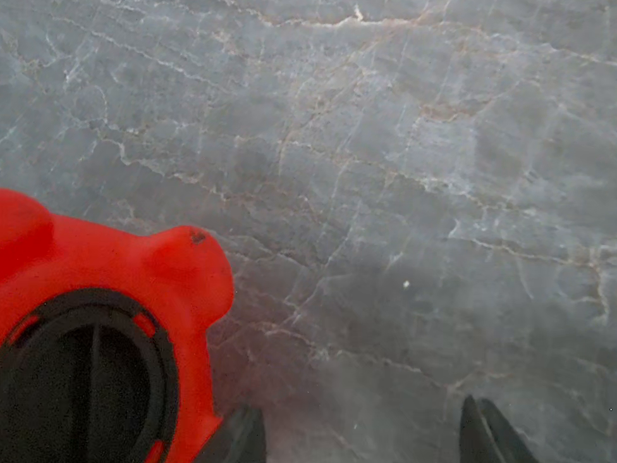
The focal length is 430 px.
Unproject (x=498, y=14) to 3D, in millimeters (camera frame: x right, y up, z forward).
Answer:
(73, 78, 148)

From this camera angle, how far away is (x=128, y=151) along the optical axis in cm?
19.7

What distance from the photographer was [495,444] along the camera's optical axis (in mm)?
78

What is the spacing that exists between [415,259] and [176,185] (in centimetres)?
10.4

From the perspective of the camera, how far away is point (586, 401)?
0.116 m

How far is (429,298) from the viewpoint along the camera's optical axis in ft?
0.451

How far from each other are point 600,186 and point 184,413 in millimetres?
135

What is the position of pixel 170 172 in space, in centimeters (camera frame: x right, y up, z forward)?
(-5.7, 2.4, 18.6)

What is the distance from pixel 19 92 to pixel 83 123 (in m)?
0.051

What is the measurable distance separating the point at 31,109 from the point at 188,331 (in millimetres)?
170

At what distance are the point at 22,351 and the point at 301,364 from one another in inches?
3.19

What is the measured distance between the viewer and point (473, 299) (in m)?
0.132

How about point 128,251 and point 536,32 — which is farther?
point 536,32

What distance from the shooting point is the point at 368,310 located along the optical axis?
0.144m

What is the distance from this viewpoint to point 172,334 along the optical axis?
117mm

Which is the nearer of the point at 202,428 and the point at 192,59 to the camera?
the point at 202,428

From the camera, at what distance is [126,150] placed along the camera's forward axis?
0.197m

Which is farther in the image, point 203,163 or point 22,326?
point 203,163

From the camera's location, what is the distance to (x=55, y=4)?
24.1 cm

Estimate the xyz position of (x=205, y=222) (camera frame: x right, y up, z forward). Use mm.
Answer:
(-39, 4, 174)

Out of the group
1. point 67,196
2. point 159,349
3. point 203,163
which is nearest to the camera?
point 159,349

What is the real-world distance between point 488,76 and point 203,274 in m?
0.116

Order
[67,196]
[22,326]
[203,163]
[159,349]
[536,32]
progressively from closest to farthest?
1. [22,326]
2. [159,349]
3. [536,32]
4. [203,163]
5. [67,196]
